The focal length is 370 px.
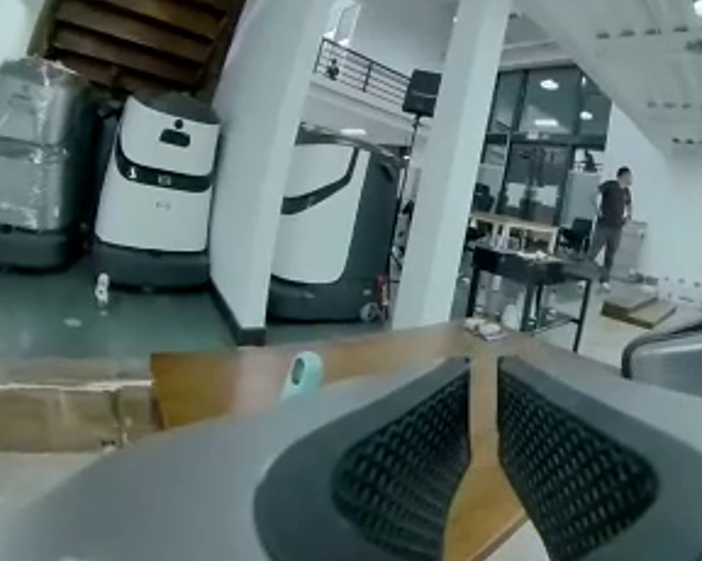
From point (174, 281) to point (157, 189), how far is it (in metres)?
0.50

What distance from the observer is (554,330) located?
333.7cm

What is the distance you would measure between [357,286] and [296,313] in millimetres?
374

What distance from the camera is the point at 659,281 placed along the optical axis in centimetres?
459.1

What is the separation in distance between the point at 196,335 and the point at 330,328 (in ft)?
2.24

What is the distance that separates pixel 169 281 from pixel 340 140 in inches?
47.78

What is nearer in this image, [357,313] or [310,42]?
[310,42]

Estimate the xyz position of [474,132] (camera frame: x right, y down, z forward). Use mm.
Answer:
(628, -778, 1767)

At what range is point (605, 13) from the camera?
6.099 ft

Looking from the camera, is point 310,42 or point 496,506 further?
point 310,42

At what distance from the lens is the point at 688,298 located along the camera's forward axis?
166.61 inches

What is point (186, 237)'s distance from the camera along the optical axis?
2.13 m

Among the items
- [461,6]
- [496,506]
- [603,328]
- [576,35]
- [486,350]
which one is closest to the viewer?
[496,506]

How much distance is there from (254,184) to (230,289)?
0.54 metres

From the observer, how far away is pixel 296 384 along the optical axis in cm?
28.4

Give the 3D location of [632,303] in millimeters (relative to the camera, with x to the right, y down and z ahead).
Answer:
(3641, 510, 4023)

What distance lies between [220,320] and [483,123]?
5.692ft

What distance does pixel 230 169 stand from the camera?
2.08m

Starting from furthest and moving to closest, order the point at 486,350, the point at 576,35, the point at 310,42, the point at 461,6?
the point at 576,35 > the point at 461,6 > the point at 310,42 > the point at 486,350

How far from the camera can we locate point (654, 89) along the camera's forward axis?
2.73 meters

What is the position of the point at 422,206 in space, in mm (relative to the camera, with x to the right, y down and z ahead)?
(380, -399, 1963)

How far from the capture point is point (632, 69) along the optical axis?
98.92 inches
